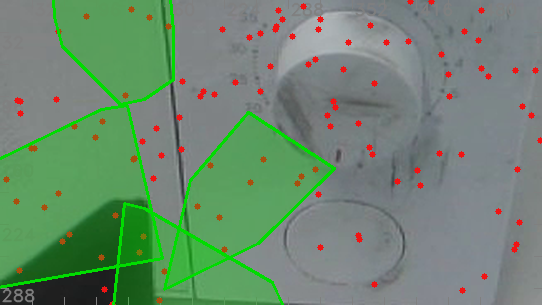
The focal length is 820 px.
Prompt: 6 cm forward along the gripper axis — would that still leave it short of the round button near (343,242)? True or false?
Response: True

